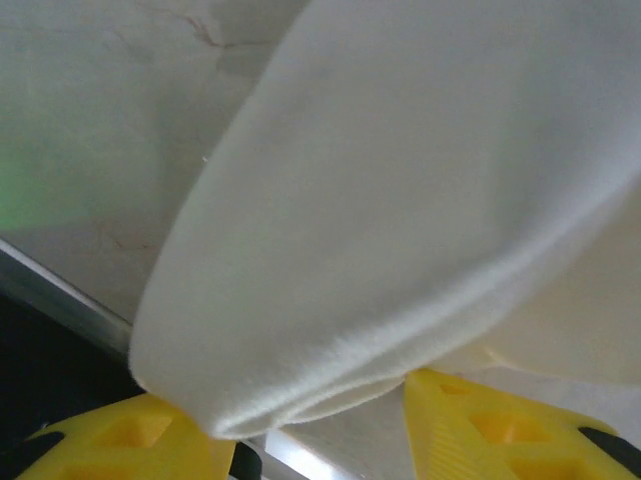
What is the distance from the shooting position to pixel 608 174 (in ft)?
0.228

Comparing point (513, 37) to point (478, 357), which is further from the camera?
point (478, 357)

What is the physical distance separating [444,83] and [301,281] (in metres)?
0.042

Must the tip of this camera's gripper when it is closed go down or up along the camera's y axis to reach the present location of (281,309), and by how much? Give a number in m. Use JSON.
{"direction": "up", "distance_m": 0.023}

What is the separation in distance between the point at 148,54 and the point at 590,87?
0.239ft

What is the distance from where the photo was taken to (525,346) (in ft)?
0.299

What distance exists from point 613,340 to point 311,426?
0.076m

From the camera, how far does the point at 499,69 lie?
0.065 metres

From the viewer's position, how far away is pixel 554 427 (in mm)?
63

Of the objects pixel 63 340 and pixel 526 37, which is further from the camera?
pixel 63 340

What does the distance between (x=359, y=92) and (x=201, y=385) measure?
0.060m

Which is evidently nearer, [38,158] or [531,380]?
[38,158]

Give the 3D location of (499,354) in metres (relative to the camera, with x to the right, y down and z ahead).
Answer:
(0.043, 0.027, 0.092)

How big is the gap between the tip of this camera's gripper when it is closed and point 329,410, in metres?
0.006

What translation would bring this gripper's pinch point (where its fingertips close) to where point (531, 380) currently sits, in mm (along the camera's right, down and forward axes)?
(53, -1, 4)

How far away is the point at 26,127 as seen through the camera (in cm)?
6.6

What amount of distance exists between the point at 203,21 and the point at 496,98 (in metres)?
0.049

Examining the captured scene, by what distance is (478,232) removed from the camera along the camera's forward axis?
0.230 feet

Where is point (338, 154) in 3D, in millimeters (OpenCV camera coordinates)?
(4, -15, 68)

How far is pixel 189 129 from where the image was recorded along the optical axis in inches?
2.65

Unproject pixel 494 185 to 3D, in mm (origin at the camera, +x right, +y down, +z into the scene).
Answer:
(32, -10, 69)

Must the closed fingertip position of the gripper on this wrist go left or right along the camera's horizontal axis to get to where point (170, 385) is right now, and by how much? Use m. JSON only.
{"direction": "left", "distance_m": 0.028}

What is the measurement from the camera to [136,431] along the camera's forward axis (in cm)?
7.2

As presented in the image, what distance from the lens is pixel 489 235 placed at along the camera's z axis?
0.070 meters

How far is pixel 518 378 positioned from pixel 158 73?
0.103 meters
